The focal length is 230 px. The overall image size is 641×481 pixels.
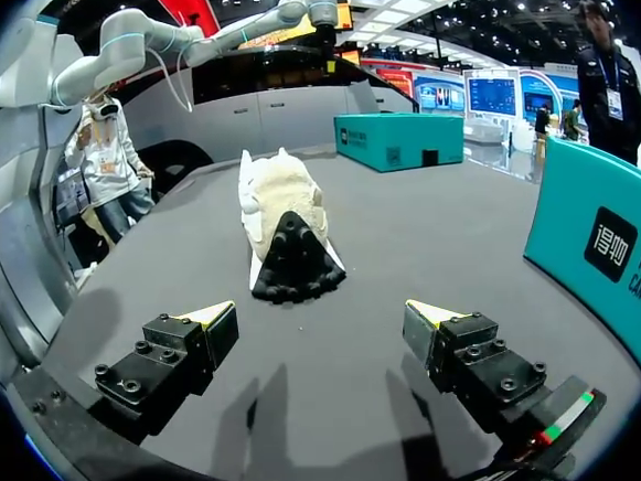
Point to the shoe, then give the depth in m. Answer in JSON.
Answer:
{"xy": [282, 216], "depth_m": 0.172}

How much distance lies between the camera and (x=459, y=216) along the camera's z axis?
1.008ft

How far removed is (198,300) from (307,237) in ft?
0.46

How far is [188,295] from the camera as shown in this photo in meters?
0.22

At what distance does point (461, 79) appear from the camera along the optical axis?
4.12 m

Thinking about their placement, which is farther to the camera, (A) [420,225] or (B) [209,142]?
(B) [209,142]

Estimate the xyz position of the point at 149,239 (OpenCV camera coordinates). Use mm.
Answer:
(-316, 6, 350)

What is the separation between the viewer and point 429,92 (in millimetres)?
4195

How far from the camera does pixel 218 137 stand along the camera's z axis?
90.03 inches

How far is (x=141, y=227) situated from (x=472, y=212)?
64.3 cm

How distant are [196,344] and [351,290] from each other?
0.16 metres

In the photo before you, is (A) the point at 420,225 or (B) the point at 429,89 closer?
(A) the point at 420,225

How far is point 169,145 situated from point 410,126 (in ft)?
8.81

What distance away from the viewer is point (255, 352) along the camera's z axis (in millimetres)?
160

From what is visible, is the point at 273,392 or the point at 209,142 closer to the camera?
the point at 273,392

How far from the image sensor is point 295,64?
2.17 metres

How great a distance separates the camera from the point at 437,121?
507mm

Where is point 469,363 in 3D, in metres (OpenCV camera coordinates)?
(0.043, 0.037, 0.052)
